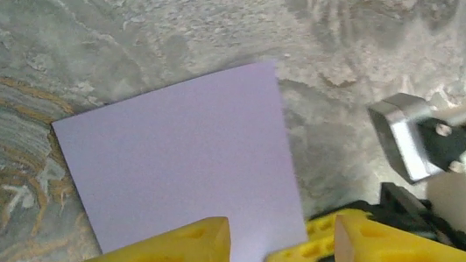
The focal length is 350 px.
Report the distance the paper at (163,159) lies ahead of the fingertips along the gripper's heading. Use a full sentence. Along where the gripper points, the separation between its tips and the paper at (163,159) is 5.6 cm.
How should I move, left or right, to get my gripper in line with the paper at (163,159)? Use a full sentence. To center on the paper at (163,159), the arm must translate left.
